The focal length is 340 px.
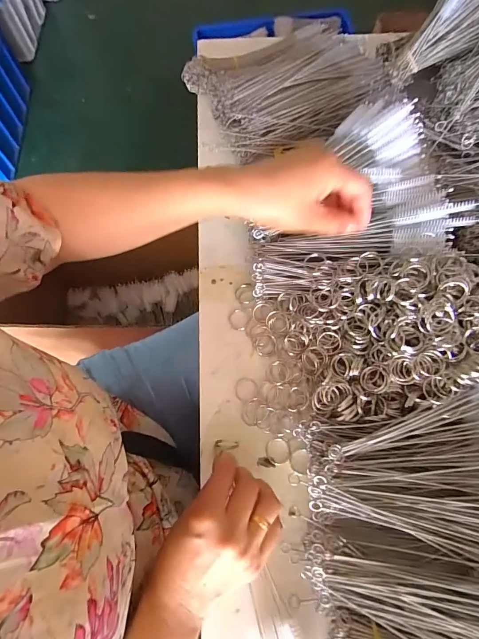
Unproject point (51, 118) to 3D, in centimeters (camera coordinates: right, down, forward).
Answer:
(-85.6, -91.7, 155.8)

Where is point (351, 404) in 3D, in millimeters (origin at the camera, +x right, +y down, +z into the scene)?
(106, 80, 324)

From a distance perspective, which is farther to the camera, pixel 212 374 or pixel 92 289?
pixel 92 289

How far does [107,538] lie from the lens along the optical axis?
0.22 meters

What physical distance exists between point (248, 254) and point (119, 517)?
298 millimetres

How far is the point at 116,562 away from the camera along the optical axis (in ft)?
0.74

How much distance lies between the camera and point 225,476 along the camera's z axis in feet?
0.97

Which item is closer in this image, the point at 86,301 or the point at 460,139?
the point at 460,139

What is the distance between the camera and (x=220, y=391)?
366 millimetres

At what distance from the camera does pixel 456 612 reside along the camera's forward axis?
25.1 cm

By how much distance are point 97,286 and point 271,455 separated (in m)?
0.97

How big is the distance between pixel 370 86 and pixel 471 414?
418 millimetres

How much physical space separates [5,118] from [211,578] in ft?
5.61

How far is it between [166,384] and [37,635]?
0.869 ft

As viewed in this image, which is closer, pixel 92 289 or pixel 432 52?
pixel 432 52

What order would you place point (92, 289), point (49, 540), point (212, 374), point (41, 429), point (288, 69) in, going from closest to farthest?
1. point (49, 540)
2. point (41, 429)
3. point (212, 374)
4. point (288, 69)
5. point (92, 289)

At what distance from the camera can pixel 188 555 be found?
10.11 inches

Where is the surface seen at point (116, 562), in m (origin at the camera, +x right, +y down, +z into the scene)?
(-0.081, 0.160, 0.225)

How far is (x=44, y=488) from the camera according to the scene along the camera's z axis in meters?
0.20

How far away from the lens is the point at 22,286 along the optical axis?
1.051 feet

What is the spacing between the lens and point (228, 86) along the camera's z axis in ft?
1.50

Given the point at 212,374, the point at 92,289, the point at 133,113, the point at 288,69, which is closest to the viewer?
the point at 212,374

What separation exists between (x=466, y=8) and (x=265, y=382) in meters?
0.47
